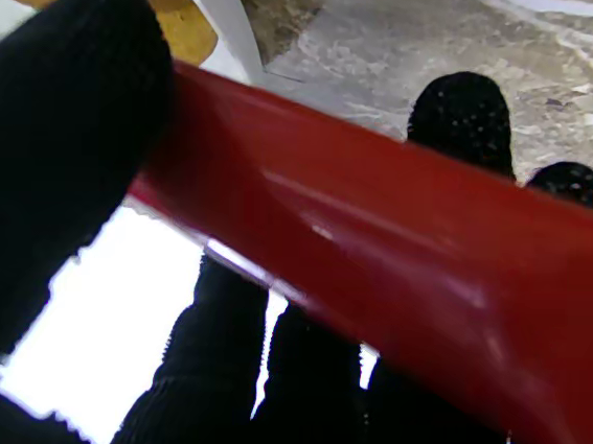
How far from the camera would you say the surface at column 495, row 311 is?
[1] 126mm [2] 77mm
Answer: 2
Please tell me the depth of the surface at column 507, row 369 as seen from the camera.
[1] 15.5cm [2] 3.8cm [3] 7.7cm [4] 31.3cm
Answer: 3
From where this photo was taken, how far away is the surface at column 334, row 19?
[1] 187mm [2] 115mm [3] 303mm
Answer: 1
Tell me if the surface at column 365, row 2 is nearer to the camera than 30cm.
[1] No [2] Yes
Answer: 2
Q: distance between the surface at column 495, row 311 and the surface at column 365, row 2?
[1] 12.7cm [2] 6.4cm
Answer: 1
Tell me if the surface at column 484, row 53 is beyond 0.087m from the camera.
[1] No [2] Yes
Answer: 2
